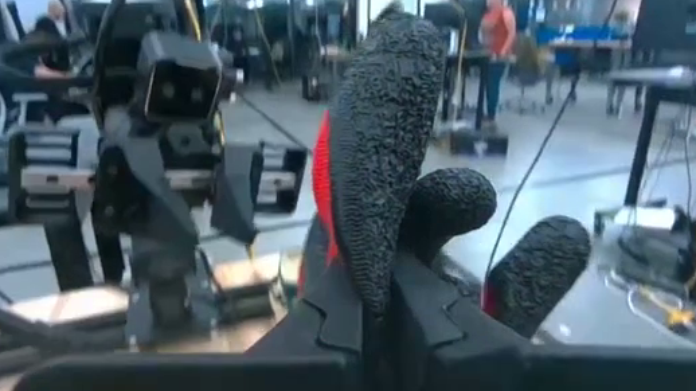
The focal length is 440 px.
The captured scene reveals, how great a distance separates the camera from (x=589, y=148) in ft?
15.44

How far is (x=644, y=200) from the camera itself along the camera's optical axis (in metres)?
3.10

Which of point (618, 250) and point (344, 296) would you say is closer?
point (344, 296)

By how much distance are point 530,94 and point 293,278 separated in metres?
6.85

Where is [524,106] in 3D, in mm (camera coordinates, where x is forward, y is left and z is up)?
(6549, -2611, 1317)

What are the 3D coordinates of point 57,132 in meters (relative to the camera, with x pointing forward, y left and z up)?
(0.242, 0.169, 0.037)

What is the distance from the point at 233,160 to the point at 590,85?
7.84 m

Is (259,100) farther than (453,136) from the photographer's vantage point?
Yes

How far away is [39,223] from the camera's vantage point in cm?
24.1

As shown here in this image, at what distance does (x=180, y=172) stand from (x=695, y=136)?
5402mm

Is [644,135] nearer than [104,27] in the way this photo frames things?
No

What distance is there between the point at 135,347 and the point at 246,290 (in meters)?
0.18

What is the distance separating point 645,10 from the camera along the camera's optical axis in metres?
2.38

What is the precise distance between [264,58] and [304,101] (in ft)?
2.82

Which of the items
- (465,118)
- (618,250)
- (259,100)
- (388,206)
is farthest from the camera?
(259,100)

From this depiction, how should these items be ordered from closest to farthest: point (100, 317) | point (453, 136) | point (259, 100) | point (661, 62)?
point (100, 317) < point (661, 62) < point (453, 136) < point (259, 100)

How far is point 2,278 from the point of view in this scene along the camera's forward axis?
230.3 cm

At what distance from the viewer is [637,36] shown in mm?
2456

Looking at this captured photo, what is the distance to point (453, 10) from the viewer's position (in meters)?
4.71

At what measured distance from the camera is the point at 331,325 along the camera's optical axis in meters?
0.06

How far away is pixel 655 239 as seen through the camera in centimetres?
254.0

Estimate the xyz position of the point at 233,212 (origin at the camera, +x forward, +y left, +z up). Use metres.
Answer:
(0.247, 0.066, -0.010)

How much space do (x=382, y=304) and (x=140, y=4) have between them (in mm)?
301
